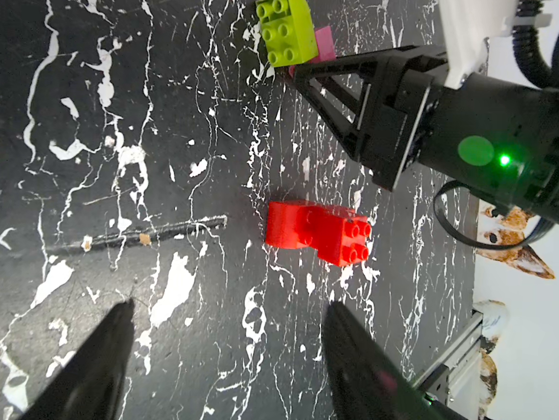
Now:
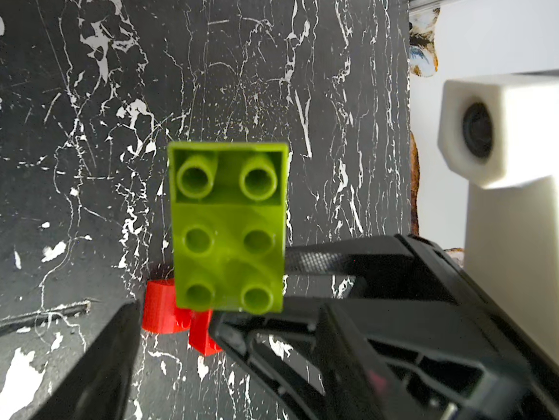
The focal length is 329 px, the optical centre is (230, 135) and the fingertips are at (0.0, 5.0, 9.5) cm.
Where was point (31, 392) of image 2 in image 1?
[187, 291]
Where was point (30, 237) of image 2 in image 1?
[180, 153]
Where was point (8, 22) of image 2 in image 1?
out of view
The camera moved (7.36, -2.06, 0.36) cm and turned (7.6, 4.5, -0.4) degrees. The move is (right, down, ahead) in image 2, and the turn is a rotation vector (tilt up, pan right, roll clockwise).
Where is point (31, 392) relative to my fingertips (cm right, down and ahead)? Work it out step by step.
Match in image 1: (187, 291)
Lens distortion: small
Corrected for the turn = (187, 291) rotated by (-7.6, -4.5, 0.4) degrees = (155, 351)
Disparity in x = 155 - 31 = 124 px
Pixels from centre = 155 - 230 = -75 px
Depth = (focal length × move right - pixels from centre × move ahead) / disparity = (329 × 7.36 - (-75) × 0.36) / 124 = (2421.44 - (-27)) / 124 = 2448.44 / 124 = 19.7 cm
Right of the camera ≈ -11.9 cm
Down from the camera ≈ 14.4 cm
Offset = (right, down, depth) - fingertips = (-11.9, 14.4, 19.7) - (0.0, 5.0, 9.5) = (-11.9, 9.4, 10.2) cm
Would the fingertips close on that exact spot? no
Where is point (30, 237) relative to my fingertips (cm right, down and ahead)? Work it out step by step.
Match in image 1: (180, 153)
Lens distortion: small
Corrected for the turn = (180, 153) rotated by (-7.6, -4.5, 0.4) degrees = (152, 198)
Disparity in x = 152 - 30 = 122 px
Pixels from centre = 152 - 230 = -78 px
Depth = (focal length × move right - pixels from centre × move ahead) / disparity = (329 × 7.36 - (-78) × 0.36) / 122 = (2421.44 - (-28.08)) / 122 = 2449.52 / 122 = 20.1 cm
Right of the camera ≈ -12.2 cm
Down from the camera ≈ 5.9 cm
Offset = (right, down, depth) - fingertips = (-12.2, 5.9, 20.1) - (0.0, 5.0, 9.5) = (-12.2, 0.9, 10.6) cm
Would the fingertips close on that exact spot? no
